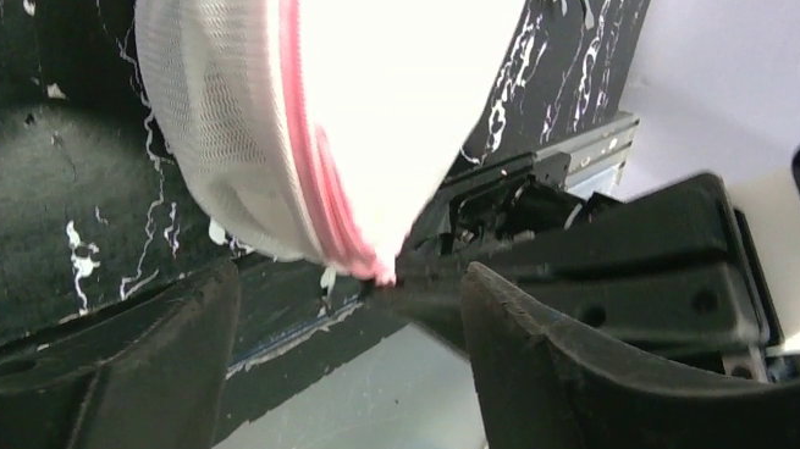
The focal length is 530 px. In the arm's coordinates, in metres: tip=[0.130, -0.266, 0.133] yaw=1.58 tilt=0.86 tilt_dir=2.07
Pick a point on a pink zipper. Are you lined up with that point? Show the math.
Pink zipper: at (348, 251)
Going straight down, the gripper lands at: (282, 233)
Gap right in the image ≈ 0.015 m
Gap up in the image ≈ -0.007 m
Image right, in the arm's axes = (cos(yaw), sin(yaw)) = (cos(1.58), sin(1.58)) = (-0.009, 1.000)
Image up, in the arm's axes = (-sin(yaw), cos(yaw)) = (-1.000, -0.009)
Move = gap right · image right + gap up · image up = 0.015 · (-0.009, 1.000) + (-0.007) · (-1.000, -0.009) = (0.007, 0.015) m
New position = tip + move = (0.130, -0.266) + (0.007, 0.015) = (0.137, -0.251) m
Distance to move = √(0.007² + 0.015²) = 0.017 m
Lined up (within 0.02 m)? 0.017 < 0.02, so yes
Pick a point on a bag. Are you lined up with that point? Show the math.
Bag: at (272, 111)
Going straight down, the gripper lands at: (282, 233)
Gap right in the image ≈ -0.004 m
Gap up in the image ≈ 0.042 m
Image right, in the arm's axes = (cos(yaw), sin(yaw)) = (cos(1.58), sin(1.58)) = (-0.009, 1.000)
Image up, in the arm's axes = (-sin(yaw), cos(yaw)) = (-1.000, -0.009)
Move = gap right · image right + gap up · image up = -0.004 · (-0.009, 1.000) + 0.042 · (-1.000, -0.009) = (-0.042, -0.004) m
New position = tip + move = (0.130, -0.266) + (-0.042, -0.004) = (0.088, -0.270) m
Distance to move = √((-0.042)² + (-0.004)²) = 0.042 m
Lined up (within 0.02 m)? 0.042 ≥ 0.02, so no
